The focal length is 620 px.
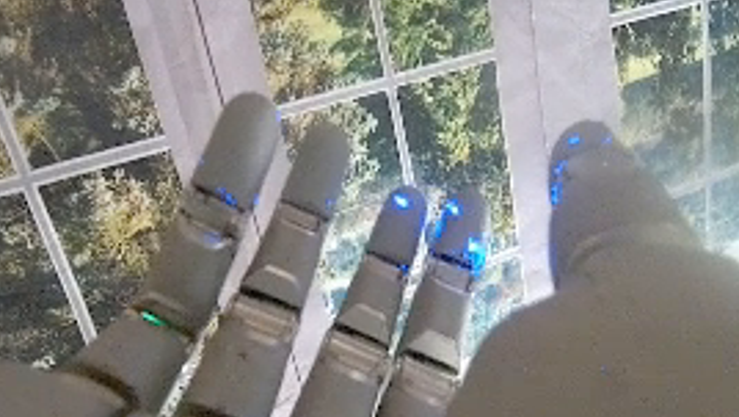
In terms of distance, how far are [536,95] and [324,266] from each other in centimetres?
27.8

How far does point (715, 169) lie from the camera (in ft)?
2.534

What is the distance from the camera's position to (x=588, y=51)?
68.4 centimetres

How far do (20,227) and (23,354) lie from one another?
103mm

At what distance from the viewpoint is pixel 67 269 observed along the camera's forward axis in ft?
1.751

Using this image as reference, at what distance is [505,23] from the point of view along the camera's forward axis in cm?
64.4

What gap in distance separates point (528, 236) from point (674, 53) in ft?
0.830

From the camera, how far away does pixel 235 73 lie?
1.838 feet

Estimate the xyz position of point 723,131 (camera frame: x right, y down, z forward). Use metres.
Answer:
(0.433, -0.082, 0.767)

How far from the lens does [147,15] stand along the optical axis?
0.530 metres

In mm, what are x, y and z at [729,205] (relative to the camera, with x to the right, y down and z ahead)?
(461, 1, 791)

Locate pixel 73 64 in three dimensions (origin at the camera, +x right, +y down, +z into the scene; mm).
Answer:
(-235, -101, 516)

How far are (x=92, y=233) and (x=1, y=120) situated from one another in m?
0.102

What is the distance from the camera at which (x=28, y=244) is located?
52.2 cm

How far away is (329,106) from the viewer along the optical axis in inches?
23.35

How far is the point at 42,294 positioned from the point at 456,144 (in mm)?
407

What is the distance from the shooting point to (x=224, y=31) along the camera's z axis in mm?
552
